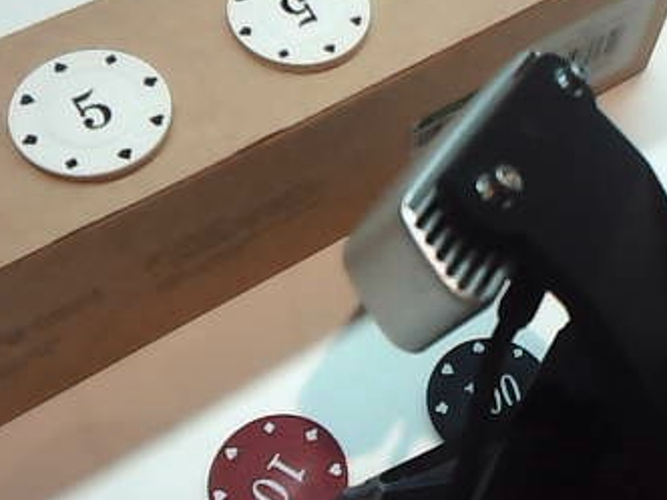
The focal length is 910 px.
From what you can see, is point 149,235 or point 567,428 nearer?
point 567,428

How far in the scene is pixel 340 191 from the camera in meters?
0.274

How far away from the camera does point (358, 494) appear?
9.31 inches

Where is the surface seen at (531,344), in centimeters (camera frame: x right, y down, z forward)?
(6.1, 2.9, 27.5)

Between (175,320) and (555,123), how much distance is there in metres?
0.151

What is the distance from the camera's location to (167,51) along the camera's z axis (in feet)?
0.815

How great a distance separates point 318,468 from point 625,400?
125 mm

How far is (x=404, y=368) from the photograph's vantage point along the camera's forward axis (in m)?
0.274

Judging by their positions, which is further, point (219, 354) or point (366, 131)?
point (219, 354)

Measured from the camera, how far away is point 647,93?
324 mm

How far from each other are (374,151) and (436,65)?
1.27 inches

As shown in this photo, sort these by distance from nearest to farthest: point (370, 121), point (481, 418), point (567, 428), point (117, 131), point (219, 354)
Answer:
point (567, 428) < point (481, 418) < point (117, 131) < point (370, 121) < point (219, 354)

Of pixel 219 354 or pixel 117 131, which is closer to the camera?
pixel 117 131

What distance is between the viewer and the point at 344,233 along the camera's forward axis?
295mm

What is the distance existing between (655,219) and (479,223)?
0.051 meters

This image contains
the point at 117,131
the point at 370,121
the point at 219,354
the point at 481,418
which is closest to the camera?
the point at 481,418

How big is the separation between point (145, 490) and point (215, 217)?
78 mm

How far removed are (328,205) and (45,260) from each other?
85 mm

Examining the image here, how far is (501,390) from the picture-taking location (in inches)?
10.49

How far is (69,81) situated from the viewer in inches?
9.47

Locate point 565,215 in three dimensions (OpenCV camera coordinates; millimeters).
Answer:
(39, -6, 152)

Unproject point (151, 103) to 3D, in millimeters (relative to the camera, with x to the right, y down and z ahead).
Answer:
(-45, -37, 238)

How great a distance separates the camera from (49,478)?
0.857ft
